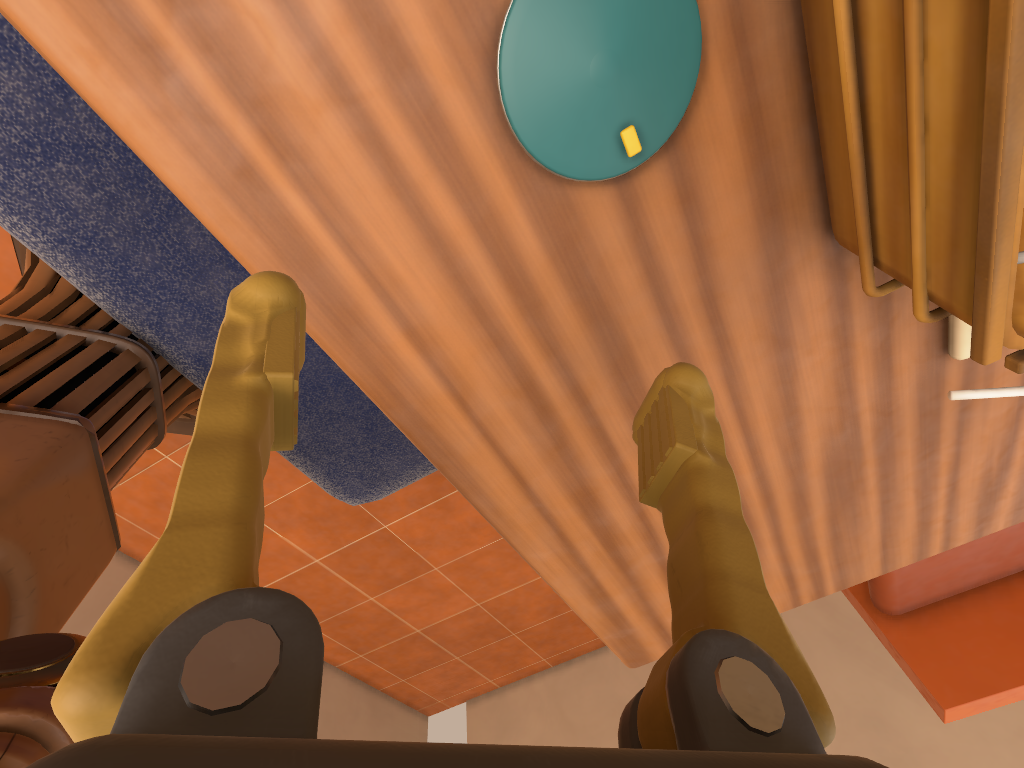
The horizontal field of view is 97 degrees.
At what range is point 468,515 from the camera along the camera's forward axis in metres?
1.565

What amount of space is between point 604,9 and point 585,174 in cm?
8.9

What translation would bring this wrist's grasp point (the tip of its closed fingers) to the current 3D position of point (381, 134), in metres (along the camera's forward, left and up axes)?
(0.166, 0.080, 0.159)

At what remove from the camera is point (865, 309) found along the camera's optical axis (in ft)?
1.381

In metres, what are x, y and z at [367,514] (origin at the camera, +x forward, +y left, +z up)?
(1.508, 0.481, -0.435)

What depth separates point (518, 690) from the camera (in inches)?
87.52

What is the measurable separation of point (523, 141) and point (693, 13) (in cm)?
12.3

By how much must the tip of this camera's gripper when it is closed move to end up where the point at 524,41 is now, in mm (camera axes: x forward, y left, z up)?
(135, -15, 198)

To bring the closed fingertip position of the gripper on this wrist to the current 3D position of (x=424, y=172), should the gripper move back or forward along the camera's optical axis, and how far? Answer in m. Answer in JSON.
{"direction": "forward", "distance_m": 0.182}

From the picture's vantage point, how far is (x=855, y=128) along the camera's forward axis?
0.894 ft

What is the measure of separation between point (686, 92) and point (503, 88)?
4.73 inches

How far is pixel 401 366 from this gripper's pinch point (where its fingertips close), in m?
0.279

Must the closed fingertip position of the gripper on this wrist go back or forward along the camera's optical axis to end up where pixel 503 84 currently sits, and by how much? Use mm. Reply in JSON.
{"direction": "forward", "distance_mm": 148}

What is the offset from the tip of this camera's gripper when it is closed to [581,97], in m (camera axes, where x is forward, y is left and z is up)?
(0.151, -0.051, 0.174)

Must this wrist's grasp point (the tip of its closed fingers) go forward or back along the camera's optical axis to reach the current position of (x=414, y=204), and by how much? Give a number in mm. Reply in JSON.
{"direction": "forward", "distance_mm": 192}

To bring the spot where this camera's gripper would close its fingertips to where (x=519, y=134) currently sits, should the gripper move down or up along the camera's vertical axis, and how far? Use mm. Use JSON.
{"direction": "up", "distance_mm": 158}

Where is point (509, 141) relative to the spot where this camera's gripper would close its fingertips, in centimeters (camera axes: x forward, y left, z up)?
(17.7, -0.6, 16.0)

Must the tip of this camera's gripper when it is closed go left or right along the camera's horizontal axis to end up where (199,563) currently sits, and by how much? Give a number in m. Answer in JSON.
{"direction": "left", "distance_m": 0.033}

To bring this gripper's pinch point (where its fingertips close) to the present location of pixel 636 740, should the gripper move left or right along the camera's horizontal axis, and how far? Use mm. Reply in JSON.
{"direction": "right", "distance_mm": 26}

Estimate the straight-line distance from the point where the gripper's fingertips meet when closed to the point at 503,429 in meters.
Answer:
0.320
